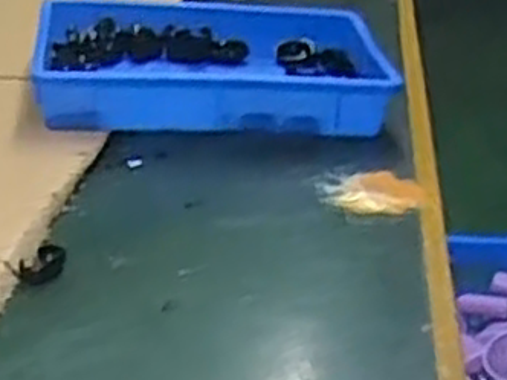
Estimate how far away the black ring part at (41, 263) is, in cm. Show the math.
Edges: (18, 281), (65, 249)
Real size ≈ 4.6 cm
Apparent size = √((65 - 18)² + (281 - 249)²) = 57 px
Focal length ≈ 1040 px
Depth = focal length × real size / apparent size = 1040 × 4.6 / 57 = 83.9 cm
